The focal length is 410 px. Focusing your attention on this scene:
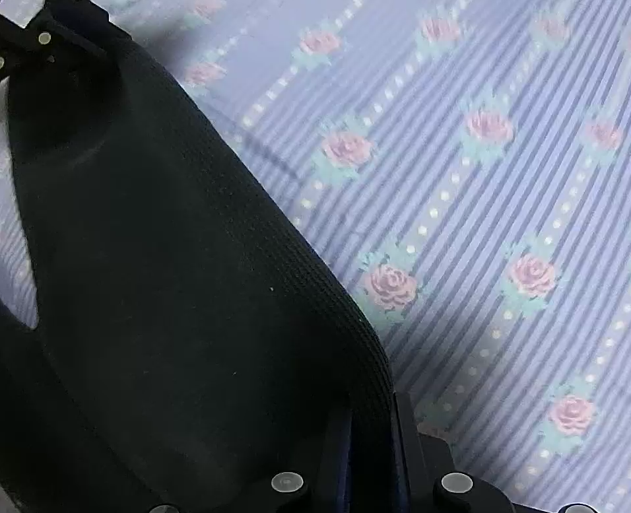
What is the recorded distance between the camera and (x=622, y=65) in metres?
0.161

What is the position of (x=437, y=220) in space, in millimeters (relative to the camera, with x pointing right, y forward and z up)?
(50, 164, 15)

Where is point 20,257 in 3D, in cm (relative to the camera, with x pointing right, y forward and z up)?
(-19.5, 21.5, 0.5)

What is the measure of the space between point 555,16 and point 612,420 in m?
0.218

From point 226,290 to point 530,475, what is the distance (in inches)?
5.51

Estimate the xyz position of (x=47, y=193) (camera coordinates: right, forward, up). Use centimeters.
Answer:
(-13.8, 17.5, 3.5)

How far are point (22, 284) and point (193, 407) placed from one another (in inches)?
6.65

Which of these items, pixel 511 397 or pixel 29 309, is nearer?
pixel 511 397

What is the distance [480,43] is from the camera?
179 mm

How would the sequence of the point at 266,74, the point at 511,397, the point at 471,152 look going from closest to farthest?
the point at 511,397
the point at 471,152
the point at 266,74

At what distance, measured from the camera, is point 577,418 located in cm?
13.4

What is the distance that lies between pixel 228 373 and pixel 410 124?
0.131 m

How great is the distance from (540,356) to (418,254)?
0.219 feet

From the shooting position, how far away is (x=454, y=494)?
0.204ft

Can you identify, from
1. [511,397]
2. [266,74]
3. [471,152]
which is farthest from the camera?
[266,74]

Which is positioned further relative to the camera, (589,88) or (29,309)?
(29,309)

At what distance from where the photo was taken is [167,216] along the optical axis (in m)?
0.139

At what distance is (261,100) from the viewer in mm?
194

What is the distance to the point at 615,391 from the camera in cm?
13.3

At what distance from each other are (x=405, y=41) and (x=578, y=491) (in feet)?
0.759

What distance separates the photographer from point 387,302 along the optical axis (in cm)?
16.1

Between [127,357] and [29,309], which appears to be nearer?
[127,357]

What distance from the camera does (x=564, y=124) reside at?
16.1cm
